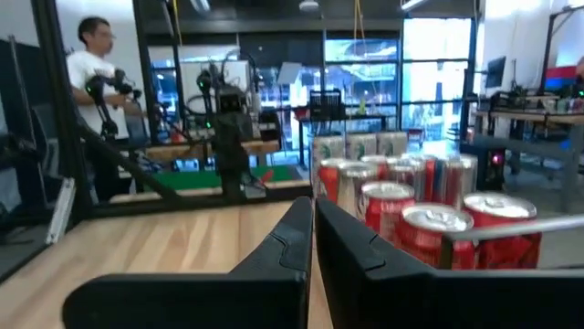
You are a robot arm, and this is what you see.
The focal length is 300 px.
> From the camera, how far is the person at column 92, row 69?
1.93 metres, roughly.
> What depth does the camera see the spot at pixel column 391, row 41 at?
About 4.44 metres from the camera.
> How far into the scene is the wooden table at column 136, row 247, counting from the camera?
About 0.58 metres from the camera.
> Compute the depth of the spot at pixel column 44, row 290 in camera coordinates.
0.45 metres, roughly.
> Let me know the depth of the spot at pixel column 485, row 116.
Roughly 3.54 metres.
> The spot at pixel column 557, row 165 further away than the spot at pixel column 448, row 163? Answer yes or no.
yes
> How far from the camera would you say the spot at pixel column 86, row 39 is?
Depth: 2.05 metres.
